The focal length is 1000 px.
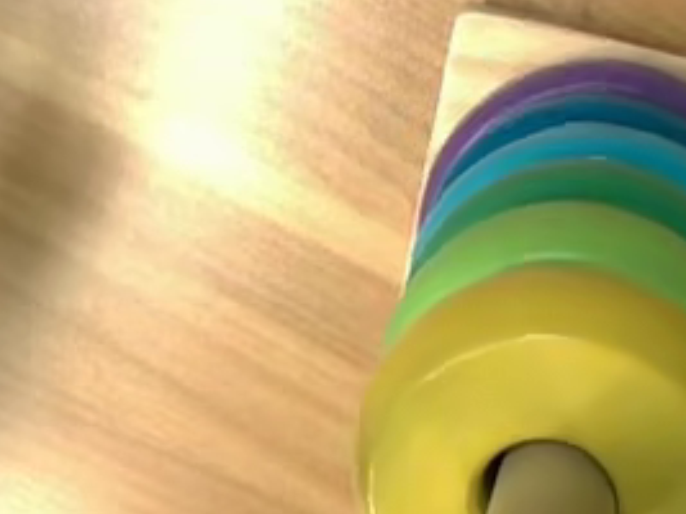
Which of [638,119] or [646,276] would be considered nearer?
[646,276]

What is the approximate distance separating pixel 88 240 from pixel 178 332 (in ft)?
0.111

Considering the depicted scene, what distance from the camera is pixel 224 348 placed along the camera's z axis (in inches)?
10.93

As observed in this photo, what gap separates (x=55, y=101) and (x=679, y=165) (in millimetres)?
169

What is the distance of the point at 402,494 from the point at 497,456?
0.044ft

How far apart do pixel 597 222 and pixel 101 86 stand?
16.2cm

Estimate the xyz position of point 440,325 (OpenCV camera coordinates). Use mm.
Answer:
(13, 9, 128)

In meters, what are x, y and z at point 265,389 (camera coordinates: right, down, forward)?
(-0.020, 0.036, 0.278)

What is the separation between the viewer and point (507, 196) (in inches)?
6.25

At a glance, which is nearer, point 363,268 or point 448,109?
point 448,109

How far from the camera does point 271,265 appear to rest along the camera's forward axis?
0.267 m

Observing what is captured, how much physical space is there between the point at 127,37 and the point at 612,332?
0.583 feet

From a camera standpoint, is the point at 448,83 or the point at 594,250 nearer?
the point at 594,250

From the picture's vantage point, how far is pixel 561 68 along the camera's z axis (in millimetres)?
207

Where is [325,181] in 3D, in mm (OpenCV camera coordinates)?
(-4, -19, 256)

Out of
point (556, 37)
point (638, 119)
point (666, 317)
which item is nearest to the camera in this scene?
point (666, 317)

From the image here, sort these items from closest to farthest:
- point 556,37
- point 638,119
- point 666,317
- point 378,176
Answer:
point 666,317 → point 638,119 → point 556,37 → point 378,176

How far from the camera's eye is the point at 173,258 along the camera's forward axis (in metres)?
0.273

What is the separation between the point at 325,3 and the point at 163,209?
0.069m

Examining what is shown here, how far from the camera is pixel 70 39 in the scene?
0.262 meters

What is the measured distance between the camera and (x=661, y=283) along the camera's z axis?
129 millimetres

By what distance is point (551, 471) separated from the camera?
111mm

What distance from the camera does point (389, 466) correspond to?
0.126 meters
